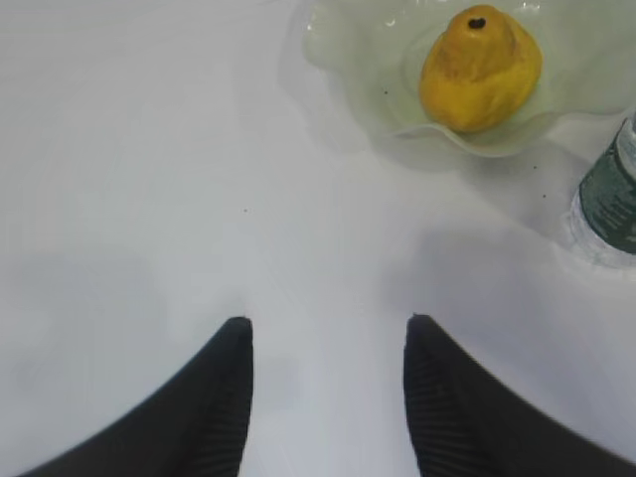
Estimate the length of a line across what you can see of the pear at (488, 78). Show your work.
Actual size: about 6.7 cm
Opposite edges: (435, 41), (523, 103)
Size in the image = sqrt((523 - 435)^2 + (103 - 41)^2) = 108 px
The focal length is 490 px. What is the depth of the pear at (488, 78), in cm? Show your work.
Distance = focal length * actual size / size in the image = 490 * 6.7 / 108 = 30.4 cm
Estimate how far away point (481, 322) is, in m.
0.281
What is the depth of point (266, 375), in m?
0.286
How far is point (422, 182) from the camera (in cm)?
32.6
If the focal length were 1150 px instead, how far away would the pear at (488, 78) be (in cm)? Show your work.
Distance = focal length * actual size / size in the image = 1150 * 6.7 / 108 = 71.3 cm
